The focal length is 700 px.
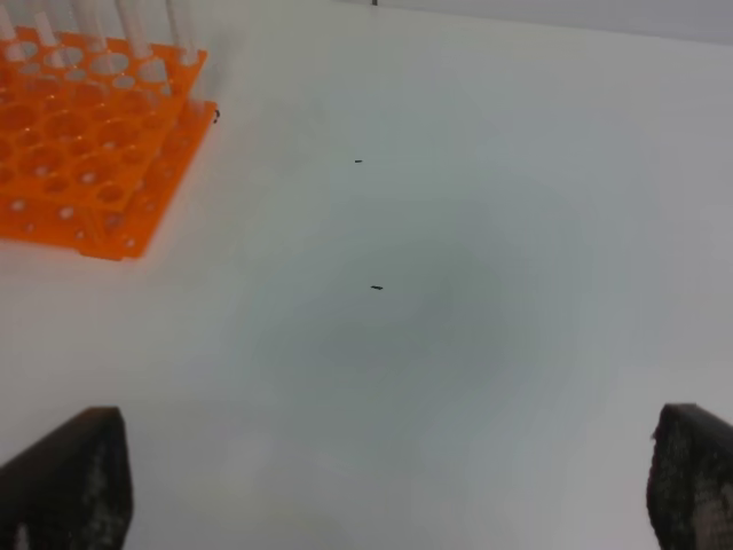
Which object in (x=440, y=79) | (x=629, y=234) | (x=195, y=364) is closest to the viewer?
(x=195, y=364)

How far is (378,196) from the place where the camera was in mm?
532

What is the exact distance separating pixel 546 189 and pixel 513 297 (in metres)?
0.11

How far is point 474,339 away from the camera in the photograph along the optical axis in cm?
44.9

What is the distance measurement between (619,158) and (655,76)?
127mm

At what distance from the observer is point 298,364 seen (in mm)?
434

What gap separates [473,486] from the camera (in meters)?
0.39

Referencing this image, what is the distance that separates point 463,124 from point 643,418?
0.937ft

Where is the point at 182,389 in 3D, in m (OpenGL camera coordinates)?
(-0.112, -0.068, -0.422)

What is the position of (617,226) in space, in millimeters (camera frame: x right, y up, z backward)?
(183, 37, -516)

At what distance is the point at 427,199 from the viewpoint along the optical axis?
1.738ft

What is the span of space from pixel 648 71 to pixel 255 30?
0.37 m

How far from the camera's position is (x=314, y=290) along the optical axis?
0.47m

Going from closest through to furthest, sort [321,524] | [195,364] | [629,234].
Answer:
[321,524] → [195,364] → [629,234]

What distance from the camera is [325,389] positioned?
1.390ft

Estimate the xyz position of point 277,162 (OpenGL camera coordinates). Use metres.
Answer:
(-0.073, 0.090, -0.554)

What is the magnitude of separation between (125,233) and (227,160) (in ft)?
0.36

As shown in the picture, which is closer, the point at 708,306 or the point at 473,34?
the point at 708,306

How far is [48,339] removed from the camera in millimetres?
443

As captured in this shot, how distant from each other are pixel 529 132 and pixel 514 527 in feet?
1.09

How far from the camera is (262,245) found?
1.631 ft

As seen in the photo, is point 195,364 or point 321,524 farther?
point 195,364

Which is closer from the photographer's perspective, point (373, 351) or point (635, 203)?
point (373, 351)
